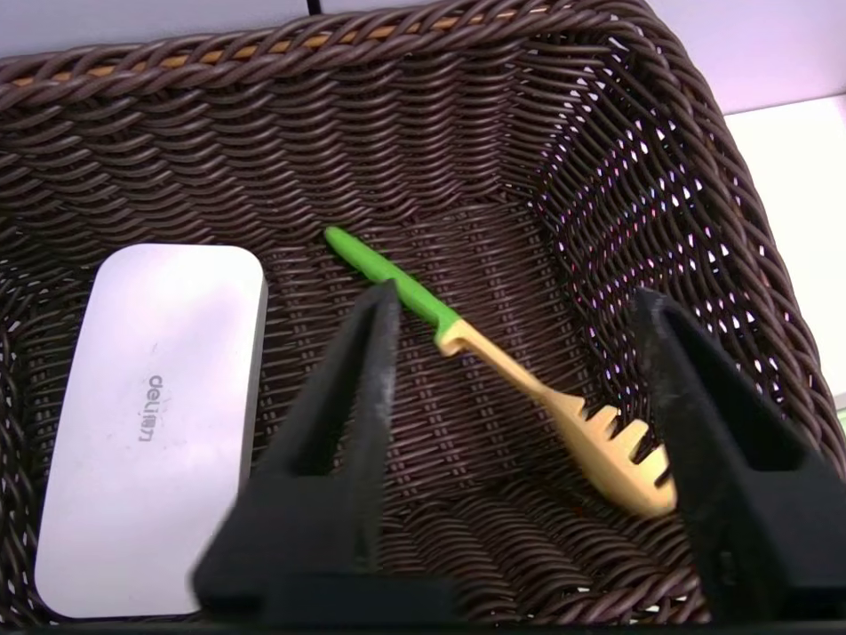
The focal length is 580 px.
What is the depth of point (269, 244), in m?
0.251
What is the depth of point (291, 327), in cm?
24.6
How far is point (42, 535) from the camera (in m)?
0.183
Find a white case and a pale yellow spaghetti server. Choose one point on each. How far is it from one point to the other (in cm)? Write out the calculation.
White case: pixel (158, 406), depth ≈ 19.7 cm
Pale yellow spaghetti server: pixel (624, 478), depth ≈ 19.3 cm
Offset in the image plane ≈ 16.1 cm
Depth offset = 19.7 - 19.3 = 0.4 cm
Distance = √(offset in the image plane² + depth offset²) = √(16.1² + 0.4²) = 16.1 cm
